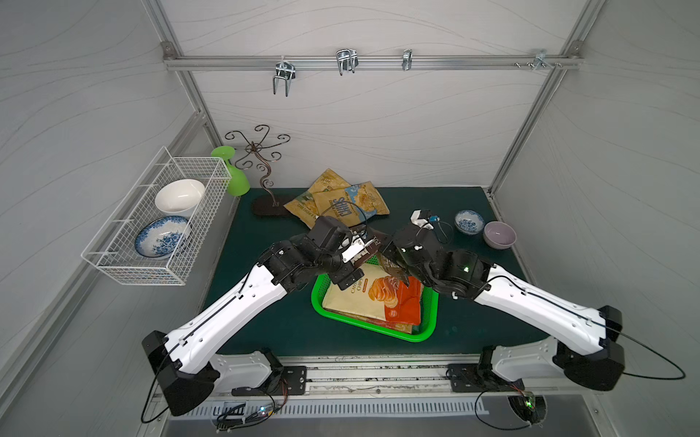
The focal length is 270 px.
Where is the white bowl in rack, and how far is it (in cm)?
(182, 196), 73.0 cm
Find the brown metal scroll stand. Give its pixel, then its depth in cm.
(266, 207), 115.0 cm
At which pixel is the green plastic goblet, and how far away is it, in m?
(239, 185), 0.977 m
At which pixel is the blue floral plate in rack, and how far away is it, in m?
(158, 238), 0.658 m
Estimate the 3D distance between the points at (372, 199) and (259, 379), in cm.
78.1
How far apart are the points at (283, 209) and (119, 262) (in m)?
0.594
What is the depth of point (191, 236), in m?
0.631
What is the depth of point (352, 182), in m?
1.239
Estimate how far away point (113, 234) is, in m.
0.589
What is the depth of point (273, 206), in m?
1.162
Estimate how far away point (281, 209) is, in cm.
114.0
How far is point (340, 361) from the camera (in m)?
0.807
